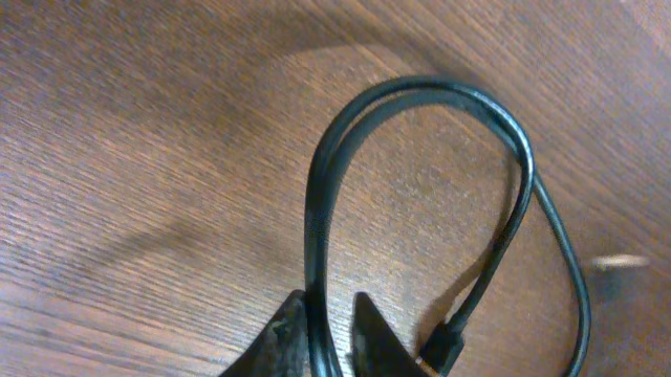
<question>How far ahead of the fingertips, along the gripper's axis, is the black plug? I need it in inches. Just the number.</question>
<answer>1.8</answer>
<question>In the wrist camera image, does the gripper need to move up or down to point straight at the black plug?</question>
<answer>down</answer>
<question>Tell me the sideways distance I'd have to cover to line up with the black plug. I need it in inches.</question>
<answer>2.1 right</answer>
